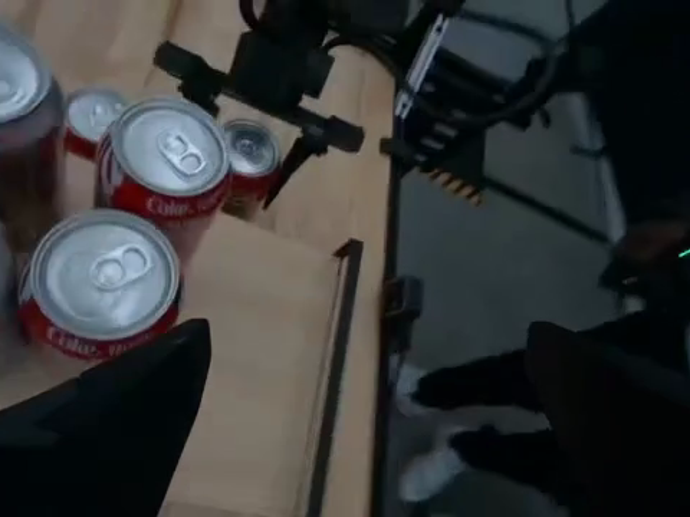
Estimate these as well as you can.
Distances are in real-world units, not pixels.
dist the spot at pixel x=483, y=88 to the spot at pixel x=385, y=84?
Answer: approximately 20.1 centimetres
dist the spot at pixel x=423, y=343 to the spot at pixel x=150, y=434?
Answer: approximately 156.3 centimetres
dist the spot at pixel x=275, y=297 to the spot at pixel x=443, y=421?
Answer: approximately 132.1 centimetres
What's the depth to the spot at pixel x=385, y=84?
Answer: approximately 73.5 centimetres
hey which is further back, the spot at pixel x=483, y=88 or the spot at pixel x=275, y=297
Answer: the spot at pixel x=483, y=88
Could you check if the spot at pixel x=150, y=434 is closer to the camera than 4.4 centimetres? Reply YES or NO.
Answer: NO
distance from camera to the spot at pixel x=443, y=421?
Answer: approximately 151.2 centimetres
